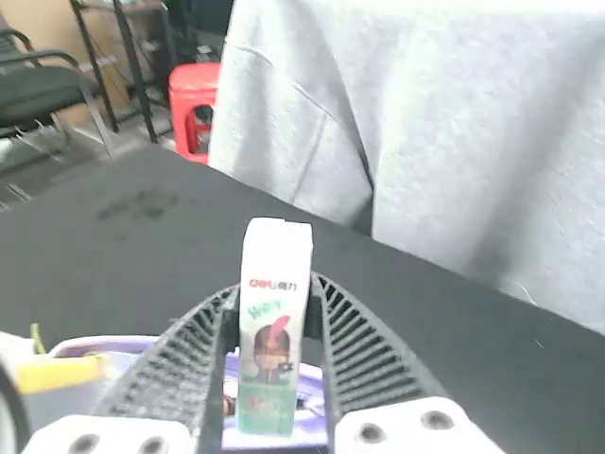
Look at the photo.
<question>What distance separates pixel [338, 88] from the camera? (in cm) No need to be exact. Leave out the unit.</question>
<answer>53</answer>
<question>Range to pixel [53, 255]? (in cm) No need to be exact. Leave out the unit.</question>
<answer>48</answer>
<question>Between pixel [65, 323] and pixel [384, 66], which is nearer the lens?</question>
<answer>pixel [65, 323]</answer>
